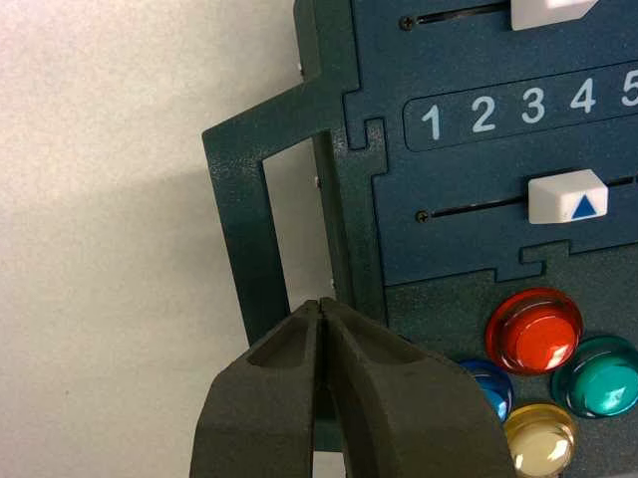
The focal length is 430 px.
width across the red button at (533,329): 3.0 centimeters
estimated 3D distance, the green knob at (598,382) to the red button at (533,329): 3.5 centimeters
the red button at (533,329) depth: 13.9 centimeters
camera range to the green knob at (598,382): 14.7 centimeters
